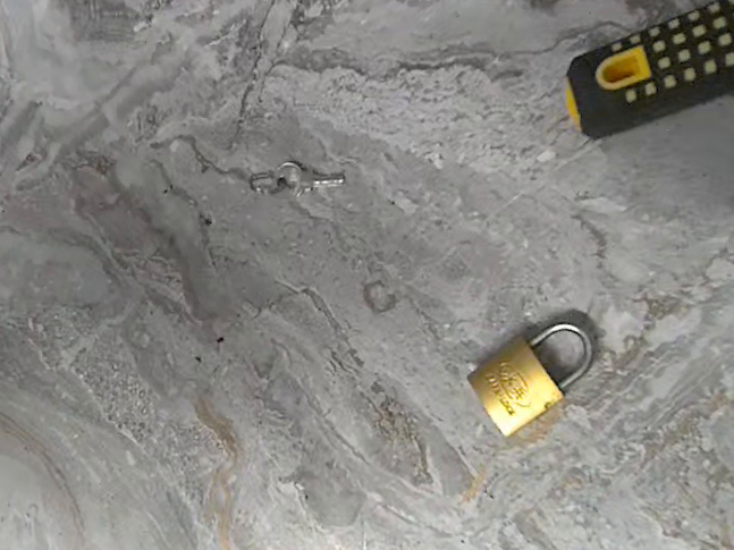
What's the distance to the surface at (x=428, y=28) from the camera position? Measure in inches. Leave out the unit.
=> 12.3
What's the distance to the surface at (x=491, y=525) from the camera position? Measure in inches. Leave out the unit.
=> 10.9
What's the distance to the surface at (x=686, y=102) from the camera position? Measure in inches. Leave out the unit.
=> 10.2
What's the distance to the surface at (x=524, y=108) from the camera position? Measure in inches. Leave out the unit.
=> 11.5
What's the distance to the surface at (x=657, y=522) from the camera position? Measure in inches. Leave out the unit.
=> 10.2
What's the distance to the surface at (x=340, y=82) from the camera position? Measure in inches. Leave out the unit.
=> 12.7
